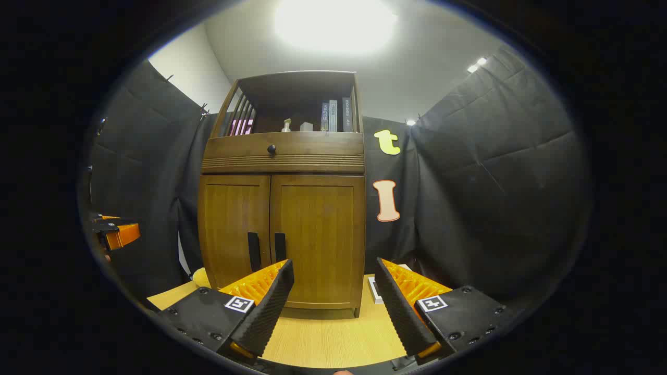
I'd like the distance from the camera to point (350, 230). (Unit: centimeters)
Approx. 46.1 centimeters.

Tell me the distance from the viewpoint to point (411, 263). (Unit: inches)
Approx. 42.2 inches.

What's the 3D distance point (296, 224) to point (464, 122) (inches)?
Approx. 39.6 inches.

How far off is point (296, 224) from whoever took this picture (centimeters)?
Approx. 45.6 centimeters.

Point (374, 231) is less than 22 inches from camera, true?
Nope.

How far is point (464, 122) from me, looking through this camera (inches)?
Approx. 25.5 inches.

